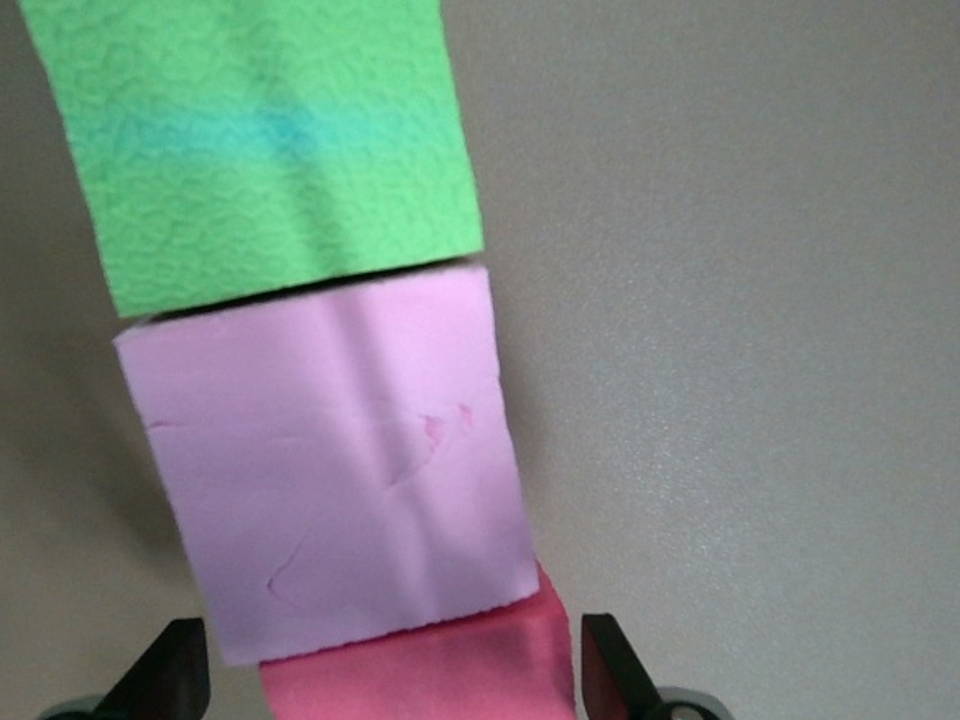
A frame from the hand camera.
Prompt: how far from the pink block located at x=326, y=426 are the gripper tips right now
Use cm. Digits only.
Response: 7.9

